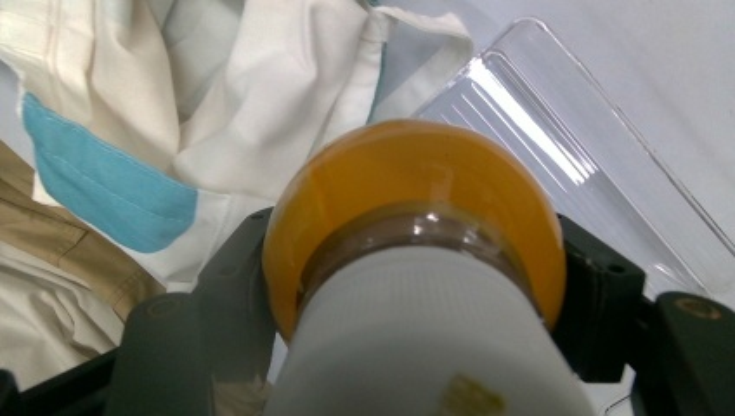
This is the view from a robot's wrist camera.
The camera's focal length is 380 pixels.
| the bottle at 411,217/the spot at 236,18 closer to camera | the bottle at 411,217 |
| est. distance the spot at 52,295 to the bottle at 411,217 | 0.499 m |
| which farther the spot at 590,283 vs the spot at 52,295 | the spot at 52,295 |
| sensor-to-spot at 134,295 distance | 0.407 m |
